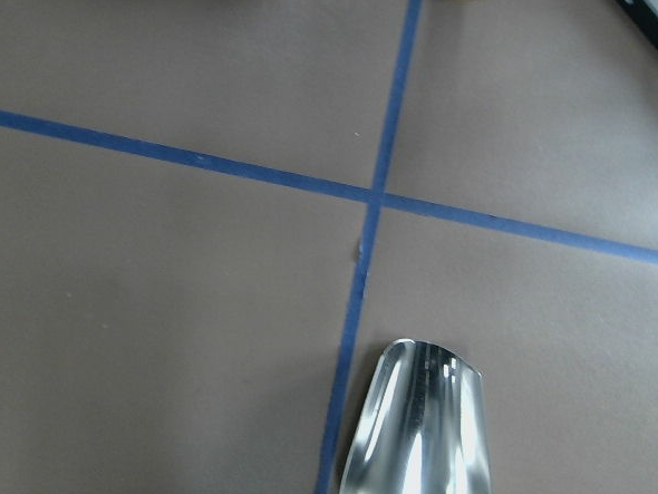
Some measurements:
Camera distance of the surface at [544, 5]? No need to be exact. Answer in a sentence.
That's 39cm.
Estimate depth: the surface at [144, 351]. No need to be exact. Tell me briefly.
Close to 33cm.
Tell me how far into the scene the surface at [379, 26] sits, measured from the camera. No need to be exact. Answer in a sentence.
I'd estimate 36cm.
